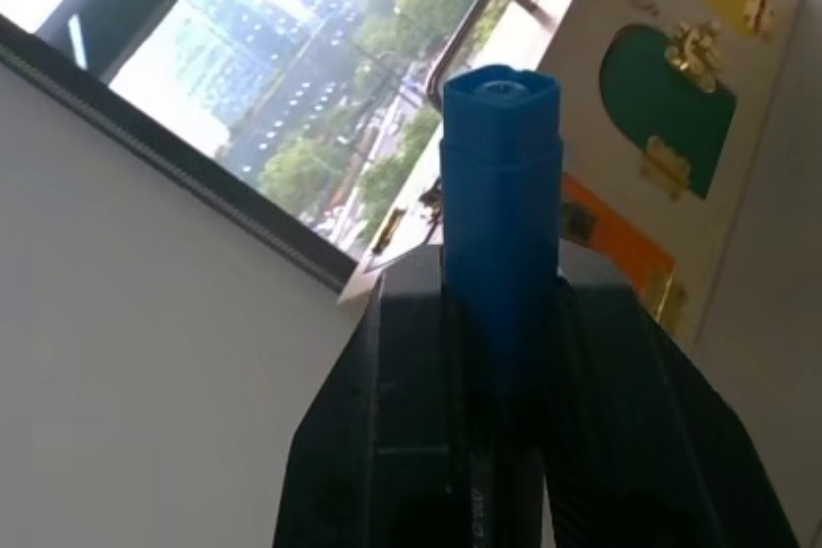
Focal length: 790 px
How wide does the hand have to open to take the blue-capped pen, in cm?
Around 1.1 centimetres
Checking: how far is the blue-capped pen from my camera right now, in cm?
Around 7.6 centimetres
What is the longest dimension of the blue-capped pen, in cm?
Around 3.4 centimetres
